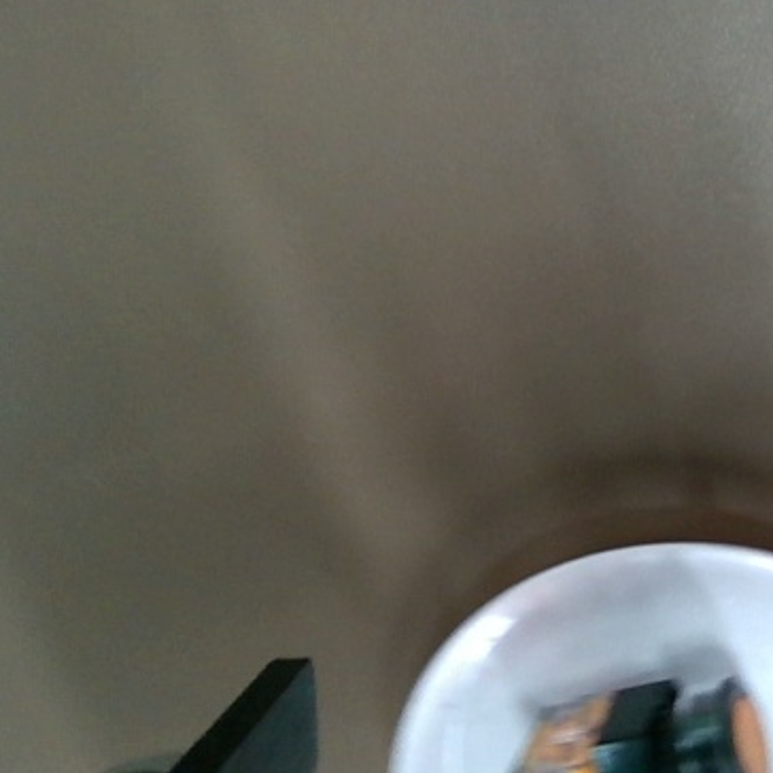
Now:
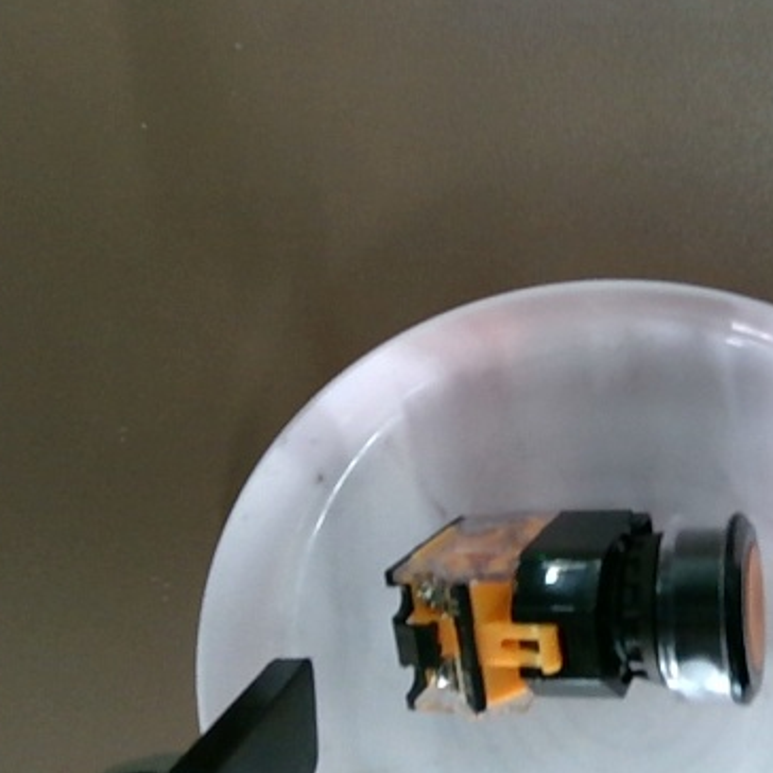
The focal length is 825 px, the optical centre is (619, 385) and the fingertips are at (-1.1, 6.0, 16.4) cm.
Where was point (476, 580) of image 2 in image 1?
[566, 770]
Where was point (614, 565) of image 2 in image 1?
[656, 733]
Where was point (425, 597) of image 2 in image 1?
out of view
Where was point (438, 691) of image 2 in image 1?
out of view
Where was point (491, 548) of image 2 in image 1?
[571, 737]
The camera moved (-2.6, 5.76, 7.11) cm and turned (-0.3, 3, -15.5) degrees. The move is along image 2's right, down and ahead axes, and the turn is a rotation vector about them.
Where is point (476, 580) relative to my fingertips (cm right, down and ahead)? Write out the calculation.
Same point in image 1: (566, 770)
Lens distortion: small
With the camera's turn undone = (566, 770) rotated by (0.3, -3, 15.5) degrees = (422, 734)
Disparity in y = 734 - 580 = 154 px
Pixels from centre = 734 - 385 = 349 px
Depth = (focal length * move down - pixels from centre * move ahead) / disparity = (825 * 5.76 - 349 * 7.11) / 154 = (4752 - 2481.39) / 154 = 2270.61 / 154 = 14.7 cm
Right of the camera = (x - centre x) * depth / focal length = (476 - 619) * 14.7 / 825 = -2.5 cm
Down from the camera = (y - centre y) * depth / focal length = (580 - 385) * 14.7 / 825 = 3.5 cm
Offset = (right, down, depth) - fingertips = (-2.5, 3.5, 14.7) - (-1.1, 6.0, 16.4) = (-1.4, -2.5, -1.7) cm
Is that point where the fingertips would close? no
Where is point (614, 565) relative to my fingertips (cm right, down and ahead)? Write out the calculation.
Same point in image 1: (656, 733)
Lens distortion: small
With the camera's turn undone = (656, 733) rotated by (0.3, -3, 15.5) degrees = (520, 720)
Disparity in y = 720 - 565 = 155 px
Pixels from centre = 720 - 385 = 335 px
Depth = (focal length * move down - pixels from centre * move ahead) / disparity = (825 * 5.76 - 335 * 7.11) / 155 = (4752 - 2381.85) / 155 = 2370.15 / 155 = 15.3 cm
Right of the camera = (x - centre x) * depth / focal length = (614 - 619) * 15.3 / 825 = -0.1 cm
Down from the camera = (y - centre y) * depth / focal length = (565 - 385) * 15.3 / 825 = 3.3 cm
Offset = (right, down, depth) - fingertips = (-0.1, 3.3, 15.3) - (-1.1, 6.0, 16.4) = (1.0, -2.7, -1.1) cm
Is that point where the fingertips would close? no
